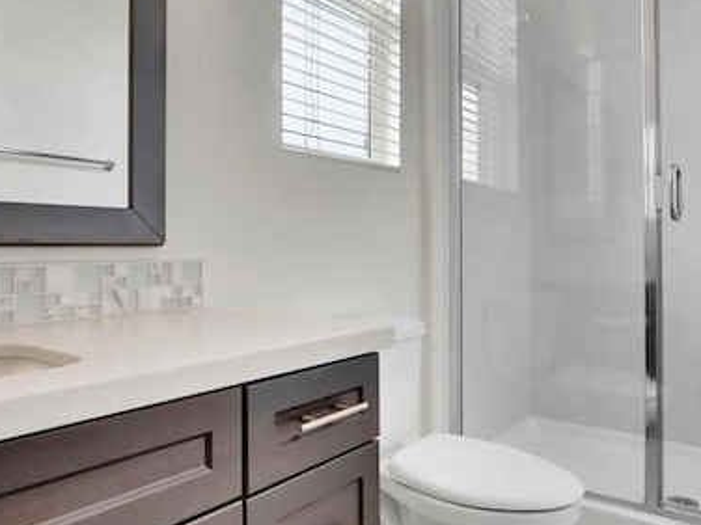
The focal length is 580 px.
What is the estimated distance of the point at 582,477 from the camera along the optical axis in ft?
7.04

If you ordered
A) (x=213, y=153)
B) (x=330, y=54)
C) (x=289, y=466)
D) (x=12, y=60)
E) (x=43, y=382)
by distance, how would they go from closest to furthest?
(x=43, y=382) → (x=289, y=466) → (x=12, y=60) → (x=213, y=153) → (x=330, y=54)

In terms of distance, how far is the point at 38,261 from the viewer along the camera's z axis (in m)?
1.11

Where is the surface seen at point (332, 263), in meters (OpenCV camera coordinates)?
(-0.05, 0.00, 1.72)

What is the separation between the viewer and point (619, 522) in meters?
1.84

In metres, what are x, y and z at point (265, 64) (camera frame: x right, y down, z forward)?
(-0.21, -0.51, 1.51)

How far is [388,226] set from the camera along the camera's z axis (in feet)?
6.47

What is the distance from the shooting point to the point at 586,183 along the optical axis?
7.77ft

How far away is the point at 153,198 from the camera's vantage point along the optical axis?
4.13ft

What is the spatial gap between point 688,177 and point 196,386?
2.32 m

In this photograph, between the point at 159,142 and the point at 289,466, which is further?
the point at 159,142

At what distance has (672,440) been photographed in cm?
228

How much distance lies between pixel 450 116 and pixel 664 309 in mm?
1174

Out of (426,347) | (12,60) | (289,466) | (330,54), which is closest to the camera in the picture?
(289,466)

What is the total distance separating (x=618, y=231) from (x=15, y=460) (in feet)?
7.23

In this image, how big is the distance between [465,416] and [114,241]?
154 centimetres

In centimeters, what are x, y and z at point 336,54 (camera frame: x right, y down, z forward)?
(-4, -62, 174)

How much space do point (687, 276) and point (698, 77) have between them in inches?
33.0

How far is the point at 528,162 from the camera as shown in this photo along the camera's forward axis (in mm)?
2485

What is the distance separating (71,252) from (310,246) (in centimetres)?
64

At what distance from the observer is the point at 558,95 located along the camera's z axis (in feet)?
7.97

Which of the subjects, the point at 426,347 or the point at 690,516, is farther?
the point at 426,347

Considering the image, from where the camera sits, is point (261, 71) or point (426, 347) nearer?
point (261, 71)
